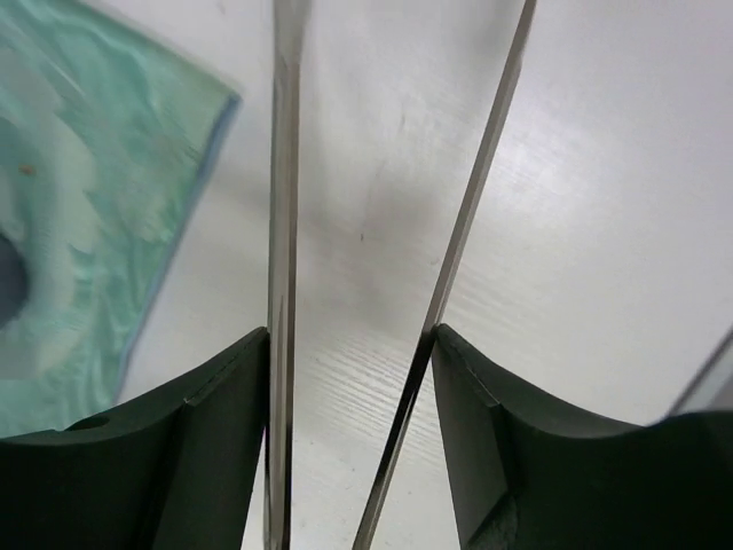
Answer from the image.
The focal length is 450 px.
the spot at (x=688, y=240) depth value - 0.211 metres.
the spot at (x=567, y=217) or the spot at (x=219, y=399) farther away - The spot at (x=567, y=217).
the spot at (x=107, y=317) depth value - 0.241 metres.
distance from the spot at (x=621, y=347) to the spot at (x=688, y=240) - 0.060 metres.
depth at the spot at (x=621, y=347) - 0.225 metres.
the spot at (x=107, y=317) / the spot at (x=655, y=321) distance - 0.282 metres.
